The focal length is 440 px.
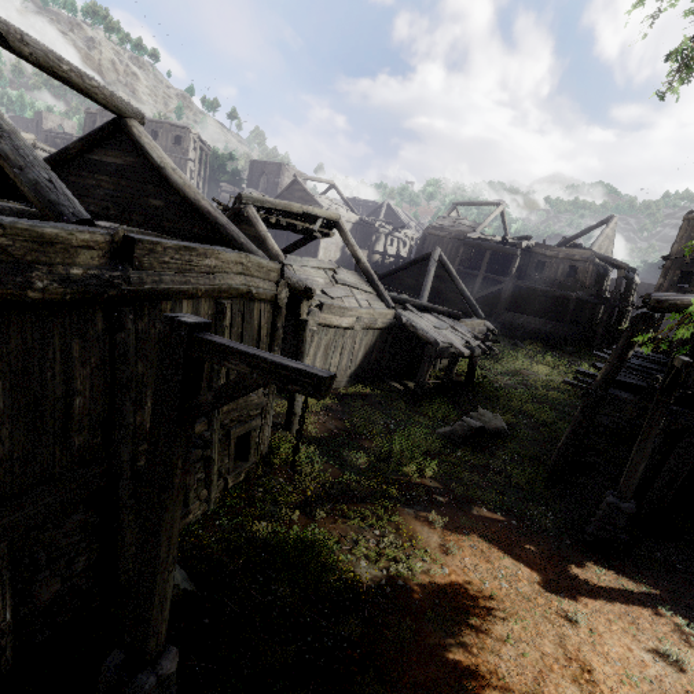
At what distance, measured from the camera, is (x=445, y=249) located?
1601 inches

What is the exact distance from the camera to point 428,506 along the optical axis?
34.6 feet

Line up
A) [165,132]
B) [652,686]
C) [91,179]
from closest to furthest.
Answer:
1. [652,686]
2. [91,179]
3. [165,132]

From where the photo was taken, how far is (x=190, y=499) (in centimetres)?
785

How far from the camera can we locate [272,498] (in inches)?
356

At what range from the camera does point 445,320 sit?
2052cm

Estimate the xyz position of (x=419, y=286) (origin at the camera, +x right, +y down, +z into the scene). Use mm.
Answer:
(4575, -3786, 28453)

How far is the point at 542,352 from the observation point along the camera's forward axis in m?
30.3

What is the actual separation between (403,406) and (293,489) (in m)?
7.61

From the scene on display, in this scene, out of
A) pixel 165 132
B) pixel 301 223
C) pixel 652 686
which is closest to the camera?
pixel 652 686

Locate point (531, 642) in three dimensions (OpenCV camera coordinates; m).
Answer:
(3.07, 4.95, 7.18)

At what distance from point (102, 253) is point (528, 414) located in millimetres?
17985

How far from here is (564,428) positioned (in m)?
16.9

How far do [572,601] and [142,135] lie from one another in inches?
532

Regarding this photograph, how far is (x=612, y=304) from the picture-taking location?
3174 cm

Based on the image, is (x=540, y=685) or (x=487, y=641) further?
(x=487, y=641)

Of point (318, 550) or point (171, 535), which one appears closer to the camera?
point (171, 535)

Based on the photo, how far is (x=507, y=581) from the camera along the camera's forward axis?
852cm

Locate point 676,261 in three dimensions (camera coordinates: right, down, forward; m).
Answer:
(21.54, -5.50, 30.05)

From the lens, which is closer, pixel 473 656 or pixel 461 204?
pixel 473 656

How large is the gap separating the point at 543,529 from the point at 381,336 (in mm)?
9979

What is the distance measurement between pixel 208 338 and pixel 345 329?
13.3 meters

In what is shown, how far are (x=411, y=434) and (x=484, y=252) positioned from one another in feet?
92.6
